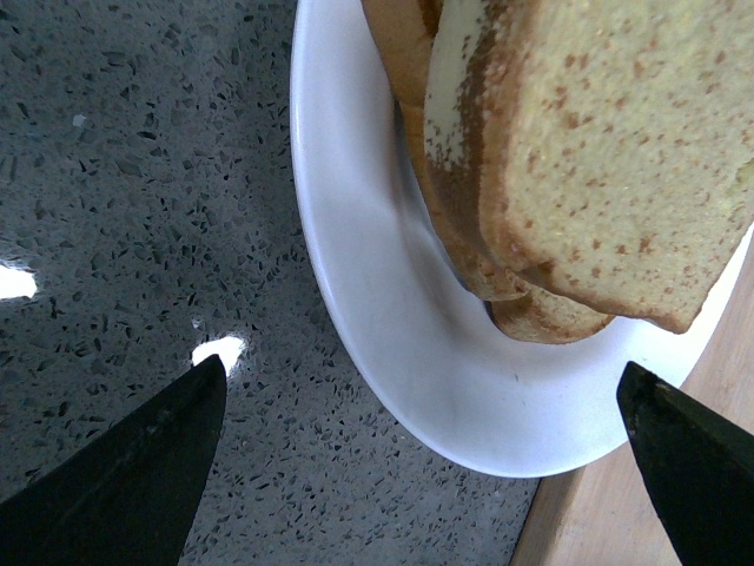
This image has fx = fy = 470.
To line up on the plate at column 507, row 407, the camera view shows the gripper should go down.
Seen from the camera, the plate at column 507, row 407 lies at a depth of five inches.
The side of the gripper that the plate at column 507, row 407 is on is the right.
